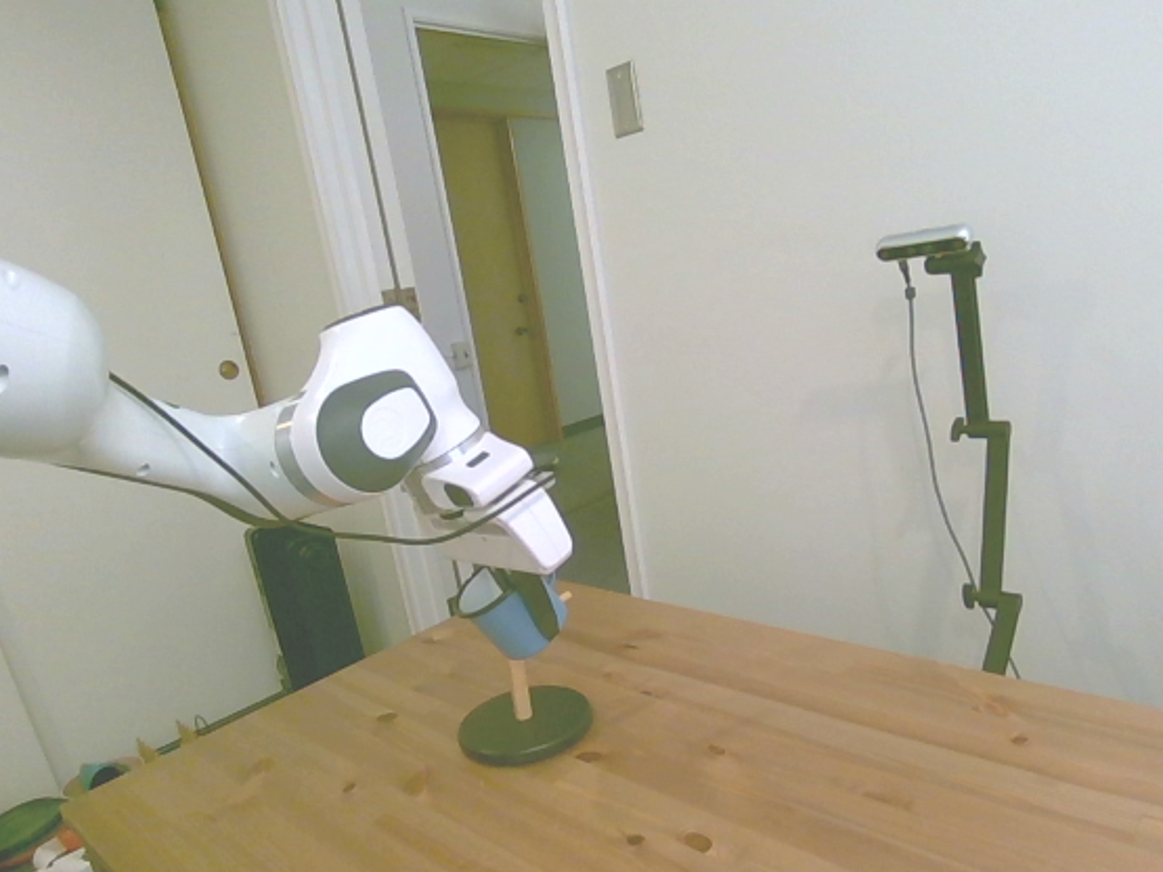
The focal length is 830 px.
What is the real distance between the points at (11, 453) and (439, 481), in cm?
29.5
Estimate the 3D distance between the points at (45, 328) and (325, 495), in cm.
22.4
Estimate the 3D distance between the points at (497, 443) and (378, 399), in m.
0.13
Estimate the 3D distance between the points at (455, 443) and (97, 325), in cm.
28.1
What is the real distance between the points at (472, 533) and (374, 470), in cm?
16.3
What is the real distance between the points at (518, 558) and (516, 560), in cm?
0.7
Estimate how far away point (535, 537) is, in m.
0.70
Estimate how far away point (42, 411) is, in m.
0.45
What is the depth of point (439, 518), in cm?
81.0
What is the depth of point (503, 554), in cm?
75.1
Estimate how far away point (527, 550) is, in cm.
71.3
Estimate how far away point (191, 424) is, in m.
0.63
